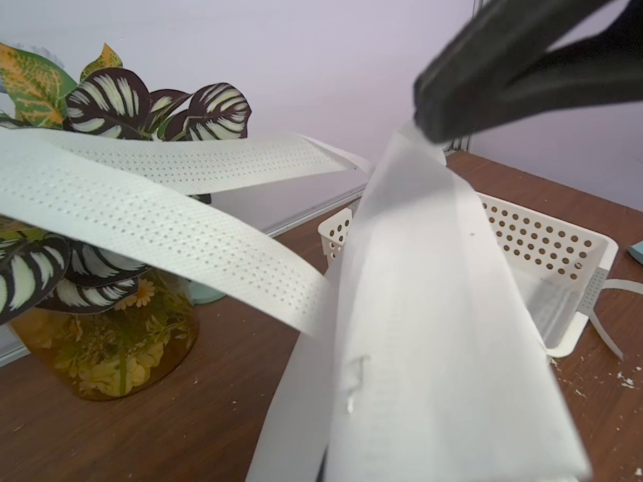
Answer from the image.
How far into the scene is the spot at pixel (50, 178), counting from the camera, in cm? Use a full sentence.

The camera sees the spot at pixel (50, 178) at a depth of 10.7 cm.

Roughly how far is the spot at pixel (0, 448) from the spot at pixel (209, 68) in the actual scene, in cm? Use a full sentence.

The real-world distance between the spot at pixel (0, 448) and the spot at pixel (209, 68) is approximately 43.3 cm.

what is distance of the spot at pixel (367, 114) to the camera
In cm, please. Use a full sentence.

The spot at pixel (367, 114) appears at a camera distance of 65.6 cm.

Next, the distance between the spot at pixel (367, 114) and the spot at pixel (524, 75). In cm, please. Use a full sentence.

The direct distance between the spot at pixel (367, 114) and the spot at pixel (524, 75) works out to 62.1 cm.

